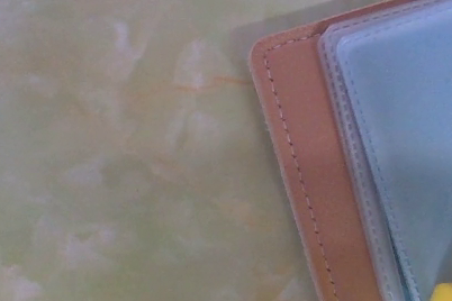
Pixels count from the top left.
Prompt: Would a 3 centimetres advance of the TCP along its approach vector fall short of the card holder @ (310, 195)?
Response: no

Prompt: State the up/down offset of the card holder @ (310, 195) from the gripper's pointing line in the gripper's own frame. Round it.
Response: 1 centimetre up relative to the gripper axis.

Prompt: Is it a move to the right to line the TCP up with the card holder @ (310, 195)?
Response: yes

